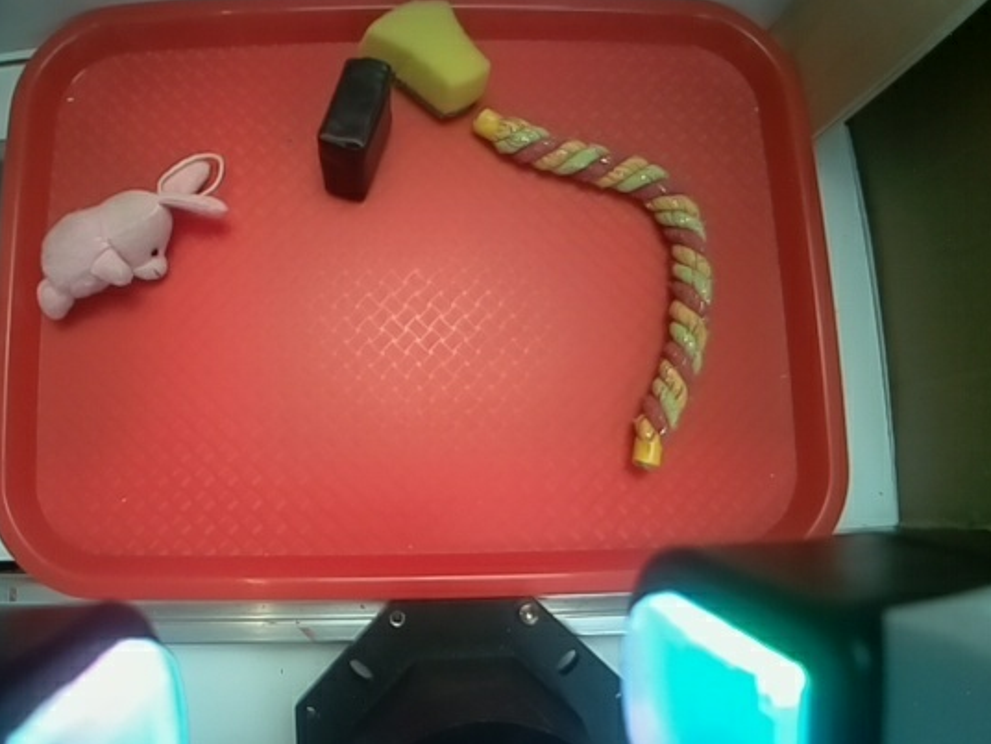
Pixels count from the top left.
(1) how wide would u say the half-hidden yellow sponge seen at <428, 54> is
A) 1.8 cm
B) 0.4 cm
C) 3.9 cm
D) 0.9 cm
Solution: C
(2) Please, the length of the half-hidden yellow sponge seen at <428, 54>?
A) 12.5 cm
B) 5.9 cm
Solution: B
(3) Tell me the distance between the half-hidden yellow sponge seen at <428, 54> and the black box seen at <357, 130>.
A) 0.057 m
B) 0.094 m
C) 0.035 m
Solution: A
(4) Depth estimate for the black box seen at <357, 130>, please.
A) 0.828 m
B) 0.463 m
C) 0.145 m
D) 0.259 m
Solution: D
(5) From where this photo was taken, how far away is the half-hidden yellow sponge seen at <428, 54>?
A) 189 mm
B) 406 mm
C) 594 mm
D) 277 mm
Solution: D
